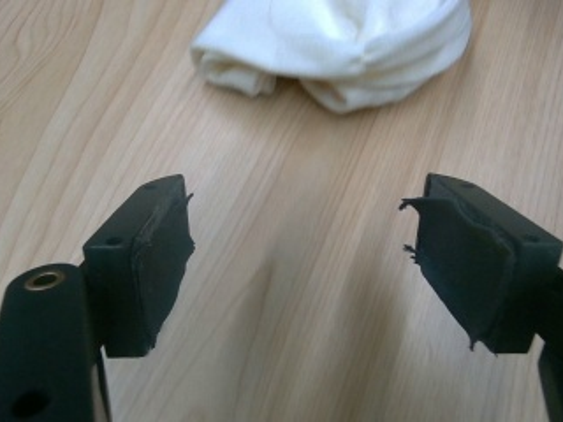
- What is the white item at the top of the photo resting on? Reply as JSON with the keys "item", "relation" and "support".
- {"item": "white item", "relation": "on", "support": "light wood-grain surface"}
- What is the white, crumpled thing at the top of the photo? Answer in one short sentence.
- It looks like a bunched-up piece of white cloth.
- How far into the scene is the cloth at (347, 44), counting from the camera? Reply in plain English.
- It's about 12.5cm away.
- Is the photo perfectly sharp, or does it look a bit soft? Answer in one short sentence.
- The photo looks a bit soft and slightly grainy.
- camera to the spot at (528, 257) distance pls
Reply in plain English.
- Maybe 6.9cm.
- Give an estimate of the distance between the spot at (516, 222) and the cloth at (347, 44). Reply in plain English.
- About 7.9cm, straight-line.
